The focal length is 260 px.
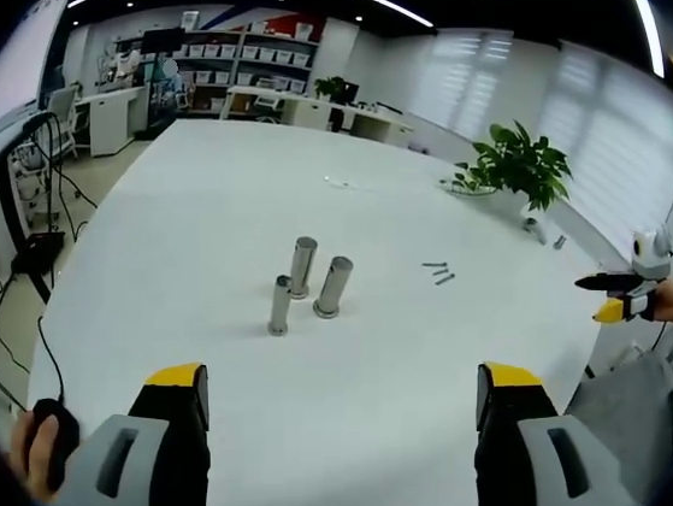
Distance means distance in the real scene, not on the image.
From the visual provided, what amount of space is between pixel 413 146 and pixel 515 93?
1.867 meters

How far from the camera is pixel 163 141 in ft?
1.748

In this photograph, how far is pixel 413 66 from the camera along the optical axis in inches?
136.33

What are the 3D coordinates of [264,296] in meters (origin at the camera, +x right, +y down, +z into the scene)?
(-0.073, 0.044, 0.249)

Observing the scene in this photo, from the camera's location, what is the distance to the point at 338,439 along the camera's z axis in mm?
155

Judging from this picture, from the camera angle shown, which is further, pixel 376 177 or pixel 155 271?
pixel 376 177

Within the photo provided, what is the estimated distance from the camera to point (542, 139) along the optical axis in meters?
0.639

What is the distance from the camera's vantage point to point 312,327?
0.237m

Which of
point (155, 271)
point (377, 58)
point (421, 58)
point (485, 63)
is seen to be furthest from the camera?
point (377, 58)

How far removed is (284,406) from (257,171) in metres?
0.449

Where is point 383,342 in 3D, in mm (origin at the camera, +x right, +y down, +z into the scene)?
(47, 90, 242)

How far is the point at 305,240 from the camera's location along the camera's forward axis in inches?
9.22

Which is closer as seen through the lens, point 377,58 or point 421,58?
point 421,58

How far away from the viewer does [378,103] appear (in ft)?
11.523

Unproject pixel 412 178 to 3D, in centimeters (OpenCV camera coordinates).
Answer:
(24.1, -23.7, 76.6)

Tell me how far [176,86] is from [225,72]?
1.191 m

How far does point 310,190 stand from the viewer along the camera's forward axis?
18.81 inches

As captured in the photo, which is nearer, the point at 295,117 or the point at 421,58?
the point at 295,117

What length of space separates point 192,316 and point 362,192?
43.3 centimetres

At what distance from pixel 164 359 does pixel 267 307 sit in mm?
113

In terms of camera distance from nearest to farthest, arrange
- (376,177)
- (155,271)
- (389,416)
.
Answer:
(389,416)
(155,271)
(376,177)

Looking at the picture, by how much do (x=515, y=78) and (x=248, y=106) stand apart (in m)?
4.194

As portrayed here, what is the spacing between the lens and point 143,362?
0.496 feet
